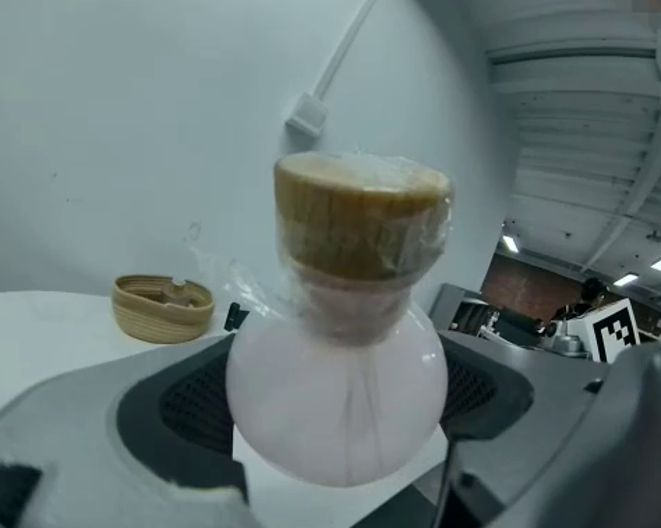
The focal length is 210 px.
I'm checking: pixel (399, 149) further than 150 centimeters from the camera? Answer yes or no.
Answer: No.
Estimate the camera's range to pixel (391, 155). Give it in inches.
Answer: 25.9
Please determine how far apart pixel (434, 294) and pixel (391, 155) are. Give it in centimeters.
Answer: 83.3
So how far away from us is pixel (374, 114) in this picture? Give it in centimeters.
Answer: 56.5
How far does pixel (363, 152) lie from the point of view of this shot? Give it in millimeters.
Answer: 598
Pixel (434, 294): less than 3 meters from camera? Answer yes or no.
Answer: Yes.
